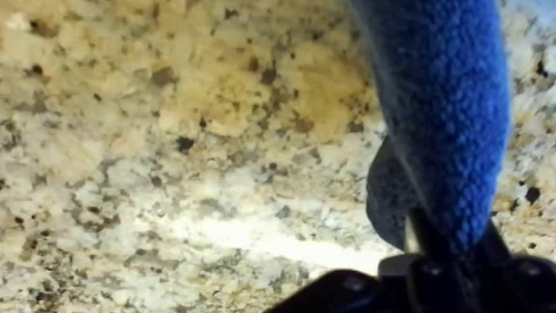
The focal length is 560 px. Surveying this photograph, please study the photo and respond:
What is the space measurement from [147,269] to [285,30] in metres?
0.169

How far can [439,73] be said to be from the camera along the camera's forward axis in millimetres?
138

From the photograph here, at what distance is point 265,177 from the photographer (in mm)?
305

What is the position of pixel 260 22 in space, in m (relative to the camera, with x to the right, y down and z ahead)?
(-0.007, -0.060, 0.262)

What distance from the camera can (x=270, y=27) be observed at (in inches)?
10.34

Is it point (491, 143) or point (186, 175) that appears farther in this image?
point (186, 175)

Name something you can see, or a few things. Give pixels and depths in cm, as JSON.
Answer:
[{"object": "cloth", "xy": [442, 64], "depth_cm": 13.8}]

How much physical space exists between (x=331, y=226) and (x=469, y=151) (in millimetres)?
189

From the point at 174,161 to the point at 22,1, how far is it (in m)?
0.096

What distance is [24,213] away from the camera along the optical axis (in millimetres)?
320

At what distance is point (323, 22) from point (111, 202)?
5.92 inches

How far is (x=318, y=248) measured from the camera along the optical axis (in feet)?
1.088

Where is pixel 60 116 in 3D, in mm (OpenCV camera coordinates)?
(-104, -19, 288)

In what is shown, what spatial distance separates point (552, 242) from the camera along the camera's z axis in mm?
328

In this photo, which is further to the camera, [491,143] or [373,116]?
[373,116]

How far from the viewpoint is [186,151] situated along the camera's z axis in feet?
0.976

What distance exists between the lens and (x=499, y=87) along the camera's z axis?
0.141 metres

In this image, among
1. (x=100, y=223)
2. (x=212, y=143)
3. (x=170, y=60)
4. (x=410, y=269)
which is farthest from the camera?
(x=100, y=223)
